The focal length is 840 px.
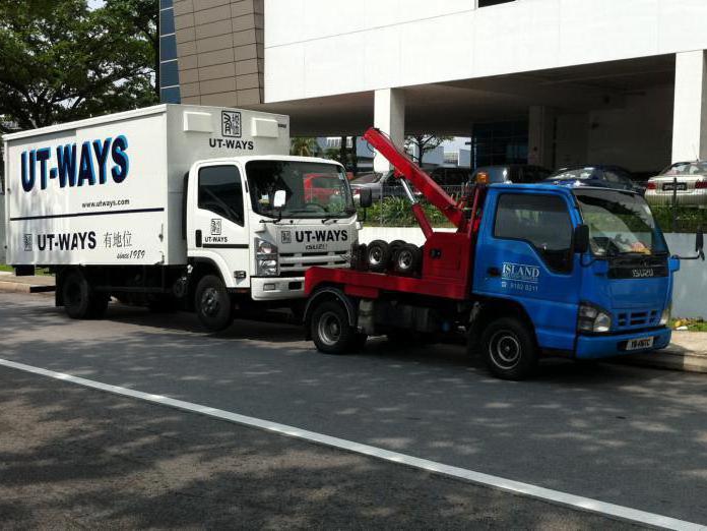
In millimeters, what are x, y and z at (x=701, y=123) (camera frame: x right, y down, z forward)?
(8950, -3645, 21641)

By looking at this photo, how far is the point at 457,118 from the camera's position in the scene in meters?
41.2

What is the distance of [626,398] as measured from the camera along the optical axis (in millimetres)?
8156

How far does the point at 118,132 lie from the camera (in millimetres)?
12711

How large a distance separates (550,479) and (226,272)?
22.7 feet

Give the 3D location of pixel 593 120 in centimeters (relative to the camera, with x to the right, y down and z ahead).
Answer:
(1094, -659, 3831)

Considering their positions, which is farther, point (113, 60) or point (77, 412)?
point (113, 60)

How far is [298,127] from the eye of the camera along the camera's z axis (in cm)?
4372

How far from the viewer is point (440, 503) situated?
4973mm

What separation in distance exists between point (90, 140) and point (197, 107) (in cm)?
218

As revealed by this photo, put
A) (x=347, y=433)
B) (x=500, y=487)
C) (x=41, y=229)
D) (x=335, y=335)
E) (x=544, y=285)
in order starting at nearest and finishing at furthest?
(x=500, y=487) → (x=347, y=433) → (x=544, y=285) → (x=335, y=335) → (x=41, y=229)

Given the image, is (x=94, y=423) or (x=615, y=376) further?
(x=615, y=376)

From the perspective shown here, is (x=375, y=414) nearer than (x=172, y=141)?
Yes

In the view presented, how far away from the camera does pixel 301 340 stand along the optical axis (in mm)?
11898

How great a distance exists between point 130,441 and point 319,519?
2202mm

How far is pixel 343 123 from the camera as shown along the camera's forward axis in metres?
41.7

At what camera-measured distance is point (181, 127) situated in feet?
39.7

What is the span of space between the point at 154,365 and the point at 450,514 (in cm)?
562

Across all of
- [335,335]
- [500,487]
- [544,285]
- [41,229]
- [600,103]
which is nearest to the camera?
[500,487]

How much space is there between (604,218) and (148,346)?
6.04 metres

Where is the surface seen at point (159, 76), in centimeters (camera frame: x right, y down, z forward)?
(-847, -825, 3681)

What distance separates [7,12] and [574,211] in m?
19.6

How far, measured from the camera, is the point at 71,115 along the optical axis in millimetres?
39906
